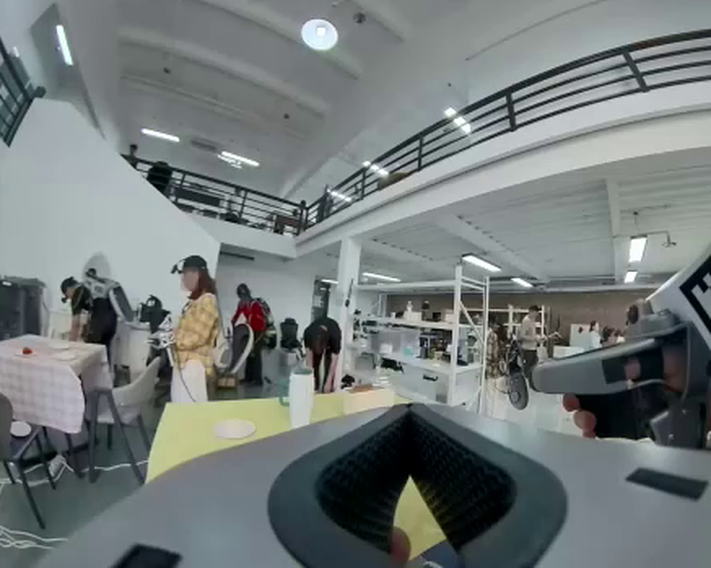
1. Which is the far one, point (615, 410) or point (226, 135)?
point (226, 135)
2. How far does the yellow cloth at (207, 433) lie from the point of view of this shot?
approx. 0.77 m
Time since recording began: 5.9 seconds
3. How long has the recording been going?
5.9 seconds
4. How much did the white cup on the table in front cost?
Can't tell from the photo.
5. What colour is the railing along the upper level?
The railing is black.
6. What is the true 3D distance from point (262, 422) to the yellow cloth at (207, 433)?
approx. 0.23 m
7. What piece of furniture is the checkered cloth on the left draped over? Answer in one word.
Table
